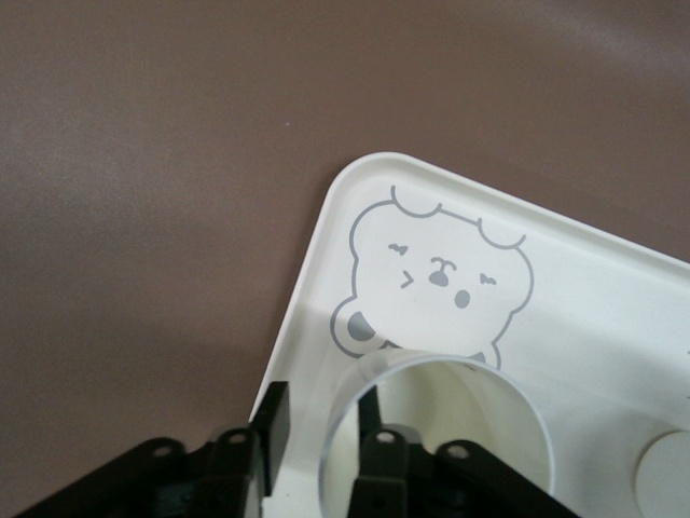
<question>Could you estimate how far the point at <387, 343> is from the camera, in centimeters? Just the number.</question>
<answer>21.3</answer>
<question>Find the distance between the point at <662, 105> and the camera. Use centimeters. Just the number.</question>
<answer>24.2</answer>
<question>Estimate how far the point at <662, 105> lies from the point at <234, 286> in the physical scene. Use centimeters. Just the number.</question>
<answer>26.4</answer>
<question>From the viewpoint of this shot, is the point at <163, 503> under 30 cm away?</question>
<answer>yes</answer>
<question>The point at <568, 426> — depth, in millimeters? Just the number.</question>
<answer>223</answer>
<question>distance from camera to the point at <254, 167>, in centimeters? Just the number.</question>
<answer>21.3</answer>
